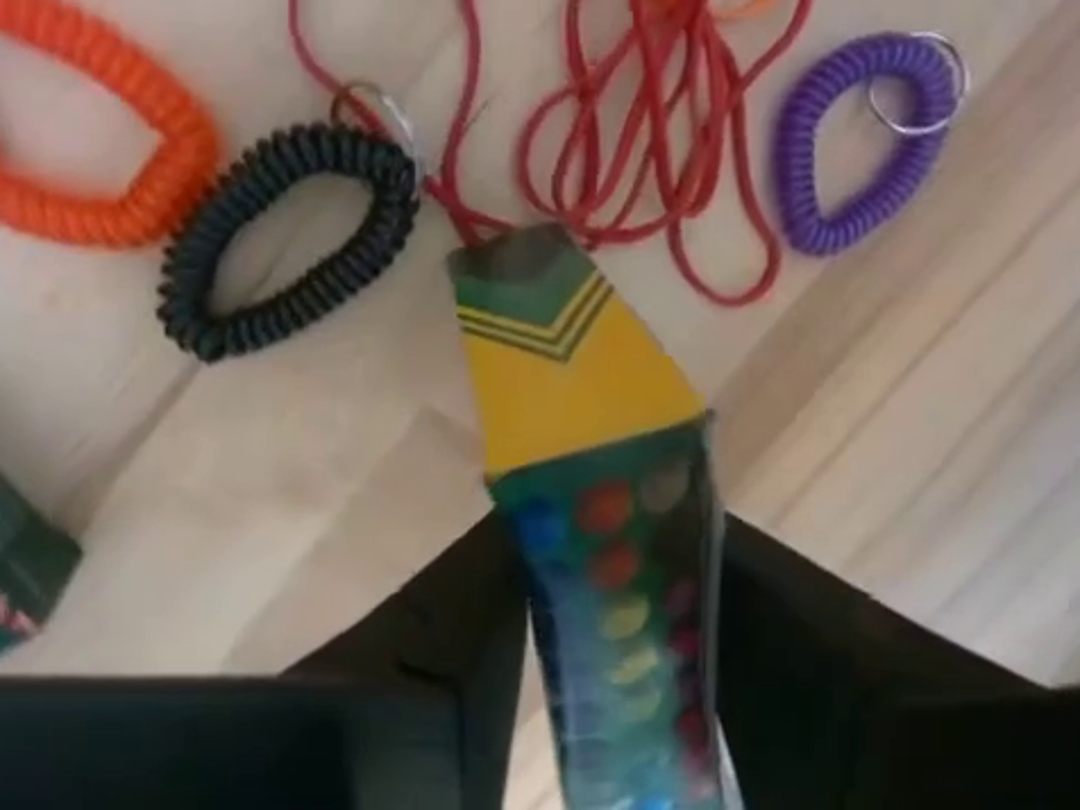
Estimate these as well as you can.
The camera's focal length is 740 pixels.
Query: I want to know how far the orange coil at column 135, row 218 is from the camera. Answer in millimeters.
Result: 140 mm
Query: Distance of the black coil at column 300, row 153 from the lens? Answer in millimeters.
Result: 141 mm
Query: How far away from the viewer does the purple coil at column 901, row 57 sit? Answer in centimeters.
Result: 17.9 cm
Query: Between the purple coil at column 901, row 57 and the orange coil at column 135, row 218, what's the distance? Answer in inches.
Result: 7.0 in
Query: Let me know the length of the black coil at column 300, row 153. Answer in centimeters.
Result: 5.9 cm
